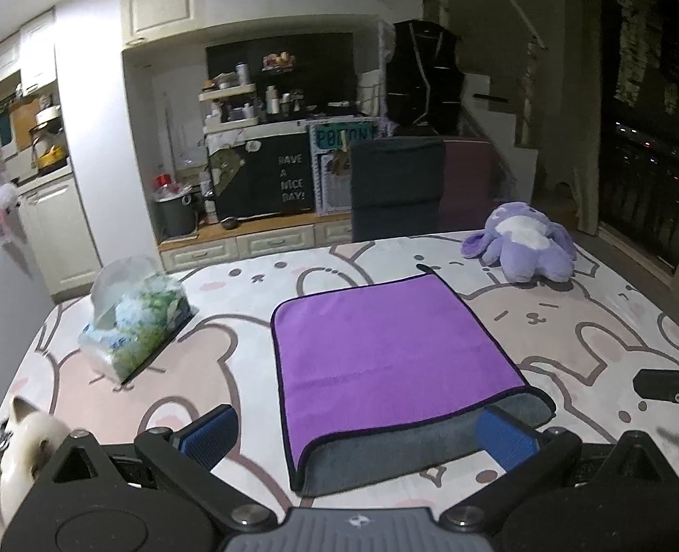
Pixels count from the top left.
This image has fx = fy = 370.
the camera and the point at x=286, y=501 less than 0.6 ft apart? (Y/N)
N
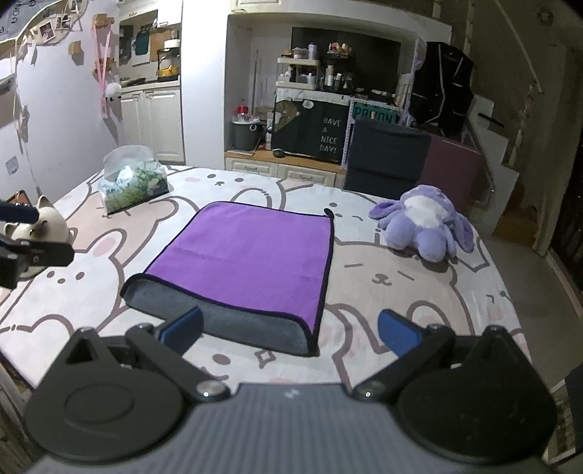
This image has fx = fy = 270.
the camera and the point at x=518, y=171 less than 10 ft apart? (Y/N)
Y
